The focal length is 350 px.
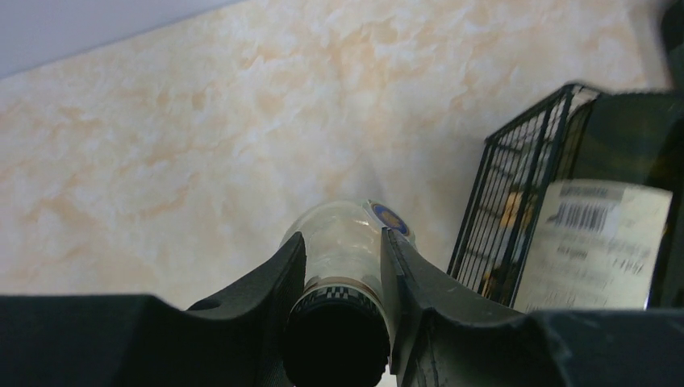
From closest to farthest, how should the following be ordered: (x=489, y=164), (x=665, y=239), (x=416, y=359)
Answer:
1. (x=416, y=359)
2. (x=665, y=239)
3. (x=489, y=164)

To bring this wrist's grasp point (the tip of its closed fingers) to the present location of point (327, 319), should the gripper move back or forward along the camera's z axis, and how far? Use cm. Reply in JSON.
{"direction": "back", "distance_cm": 5.9}

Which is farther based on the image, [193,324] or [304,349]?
[304,349]

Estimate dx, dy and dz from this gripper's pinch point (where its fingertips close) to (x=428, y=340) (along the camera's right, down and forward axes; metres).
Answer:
(0.016, 0.010, -0.080)

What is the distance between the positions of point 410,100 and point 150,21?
282mm

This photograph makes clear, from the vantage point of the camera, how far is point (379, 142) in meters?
0.349

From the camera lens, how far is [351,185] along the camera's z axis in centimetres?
34.6

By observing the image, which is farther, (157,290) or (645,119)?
(157,290)

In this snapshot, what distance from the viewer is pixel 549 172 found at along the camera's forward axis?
19.6 cm

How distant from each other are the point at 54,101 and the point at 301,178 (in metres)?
0.275

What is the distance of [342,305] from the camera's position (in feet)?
0.296

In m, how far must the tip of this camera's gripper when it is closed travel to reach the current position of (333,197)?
0.197

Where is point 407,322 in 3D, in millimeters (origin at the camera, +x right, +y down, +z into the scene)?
(15, 33, 88)

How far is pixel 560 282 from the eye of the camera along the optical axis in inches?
6.80

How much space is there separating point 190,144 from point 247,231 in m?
0.107

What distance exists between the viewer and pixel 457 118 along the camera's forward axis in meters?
0.348

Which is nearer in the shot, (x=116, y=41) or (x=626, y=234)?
(x=626, y=234)

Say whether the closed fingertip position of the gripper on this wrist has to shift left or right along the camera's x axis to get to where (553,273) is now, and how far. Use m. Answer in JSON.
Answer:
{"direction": "right", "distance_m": 0.105}

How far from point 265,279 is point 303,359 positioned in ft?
0.075

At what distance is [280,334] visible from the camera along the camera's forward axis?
3.17 inches

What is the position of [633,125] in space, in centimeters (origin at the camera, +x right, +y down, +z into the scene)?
(14.4, -3.4, 17.3)

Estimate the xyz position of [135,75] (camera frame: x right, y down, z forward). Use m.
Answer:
(-0.223, -0.124, 0.362)

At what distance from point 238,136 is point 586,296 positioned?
313 millimetres

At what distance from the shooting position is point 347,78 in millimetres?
354

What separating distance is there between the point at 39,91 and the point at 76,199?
12.4 centimetres

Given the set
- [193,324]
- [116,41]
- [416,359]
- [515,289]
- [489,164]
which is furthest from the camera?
[116,41]

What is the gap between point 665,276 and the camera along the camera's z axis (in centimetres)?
15.8
